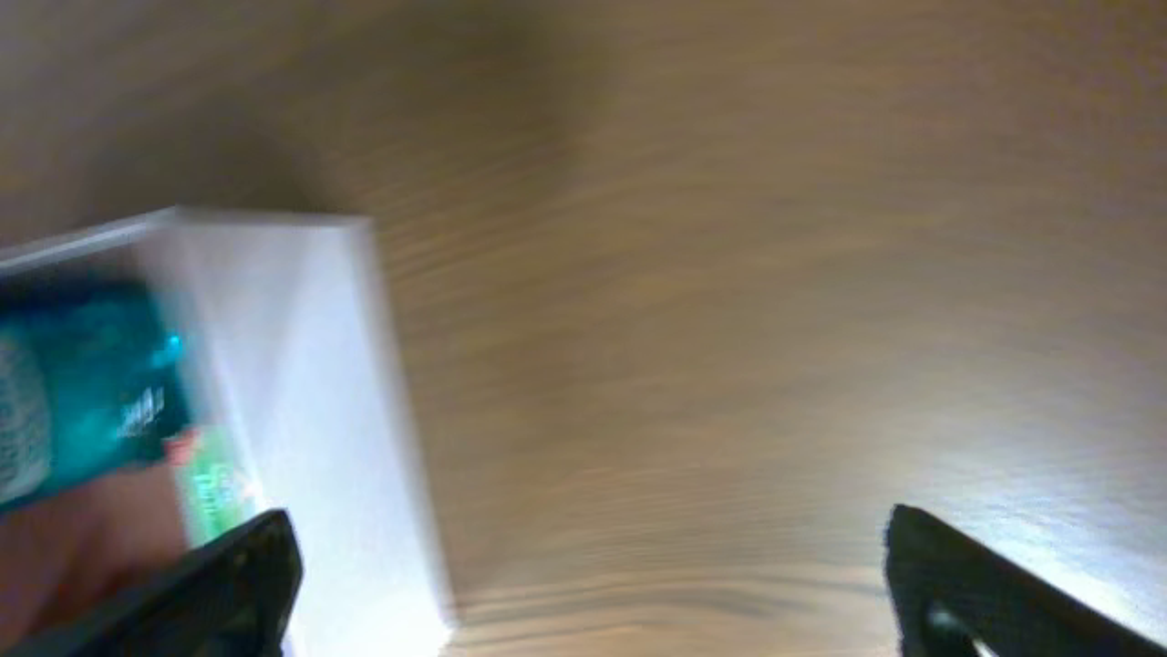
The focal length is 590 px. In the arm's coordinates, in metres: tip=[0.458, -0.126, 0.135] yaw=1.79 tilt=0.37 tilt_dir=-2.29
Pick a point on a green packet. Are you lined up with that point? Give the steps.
Green packet: at (208, 508)
Going straight down, the gripper lands at: (661, 368)
Gap right in the picture ~ -0.200 m
Gap up in the picture ~ -0.071 m
Picture right, in the arm's axes = (cos(yaw), sin(yaw)) = (cos(1.79), sin(1.79)) = (-0.217, 0.976)
Picture up, in the arm's axes = (-sin(yaw), cos(yaw)) = (-0.976, -0.217)
Move = gap right * picture right + gap up * picture up = -0.200 * (-0.217, 0.976) + (-0.071) * (-0.976, -0.217) = (0.113, -0.180) m
New position = tip + move = (0.458, -0.126) + (0.113, -0.180) = (0.571, -0.306) m
Distance to move = sqrt(0.113**2 + (-0.180)**2) = 0.213 m
Lined up (within 0.02 m)? 0.213 >= 0.02, so no
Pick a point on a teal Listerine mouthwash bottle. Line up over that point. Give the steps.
Teal Listerine mouthwash bottle: at (95, 407)
Going straight down, the gripper lands at: (661, 368)
Gap right in the picture ~ -0.225 m
Gap up in the picture ~ -0.018 m
Picture right, in the arm's axes = (cos(yaw), sin(yaw)) = (cos(1.79), sin(1.79)) = (-0.217, 0.976)
Picture up, in the arm's axes = (-sin(yaw), cos(yaw)) = (-0.976, -0.217)
Move = gap right * picture right + gap up * picture up = -0.225 * (-0.217, 0.976) + (-0.018) * (-0.976, -0.217) = (0.066, -0.216) m
New position = tip + move = (0.458, -0.126) + (0.066, -0.216) = (0.524, -0.342) m
Distance to move = sqrt(0.066**2 + (-0.216)**2) = 0.226 m
Lined up to begin with (within 0.02 m)? 0.226 >= 0.02, so no
